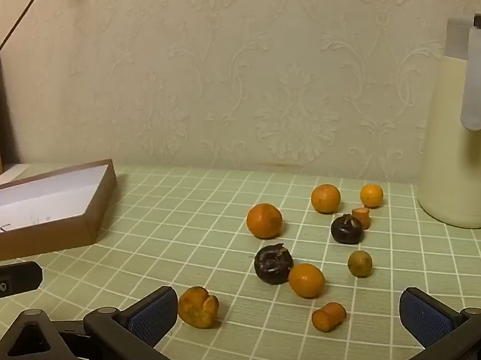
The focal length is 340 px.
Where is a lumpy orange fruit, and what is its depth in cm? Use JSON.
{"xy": [198, 307], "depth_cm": 26.9}
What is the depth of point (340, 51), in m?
0.456
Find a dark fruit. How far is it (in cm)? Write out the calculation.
Location: (273, 264)
Edges: (270, 245), (277, 284)
Size in pixels = sqrt((277 - 270)^2 + (284 - 245)^2) = 40 px
Physical size ≈ 4.0 cm
Distance from the camera = focal length * physical size / size in pixels = 340 * 4.0 / 40 = 34.0 cm
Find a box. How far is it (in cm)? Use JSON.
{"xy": [40, 208], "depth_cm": 47.2}
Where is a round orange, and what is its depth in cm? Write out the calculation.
Location: (306, 280)
Edges: (293, 267), (321, 295)
Size in pixels = sqrt((321 - 293)^2 + (295 - 267)^2) = 40 px
Physical size ≈ 3.7 cm
Distance from the camera = focal length * physical size / size in pixels = 340 * 3.7 / 40 = 31.4 cm
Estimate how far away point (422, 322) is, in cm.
10.9
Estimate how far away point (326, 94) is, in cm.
49.4
